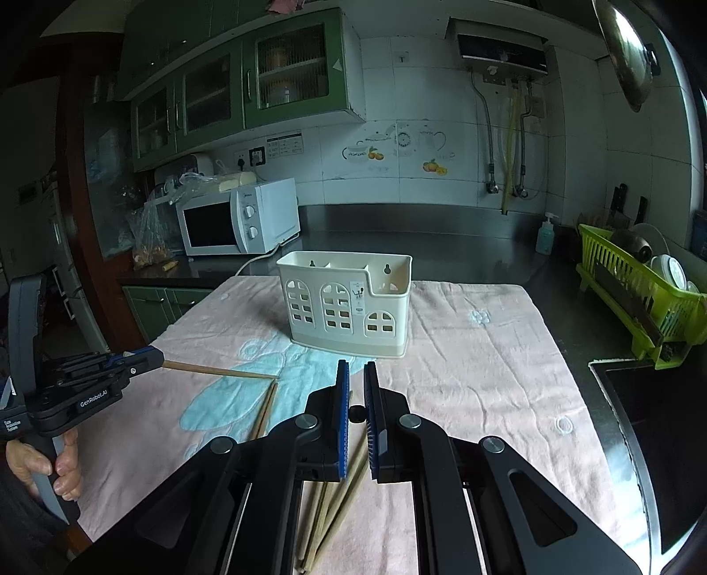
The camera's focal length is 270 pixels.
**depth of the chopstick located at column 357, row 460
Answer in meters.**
About 0.259 meters from the camera.

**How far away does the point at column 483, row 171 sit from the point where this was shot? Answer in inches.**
Its depth is about 36.6 inches.

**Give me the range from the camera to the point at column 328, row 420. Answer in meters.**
Somewhere near 0.082 meters.

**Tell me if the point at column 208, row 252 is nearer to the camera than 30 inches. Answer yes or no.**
no

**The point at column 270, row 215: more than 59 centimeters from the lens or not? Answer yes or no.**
yes

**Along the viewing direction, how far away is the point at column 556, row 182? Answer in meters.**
Around 0.777 meters.

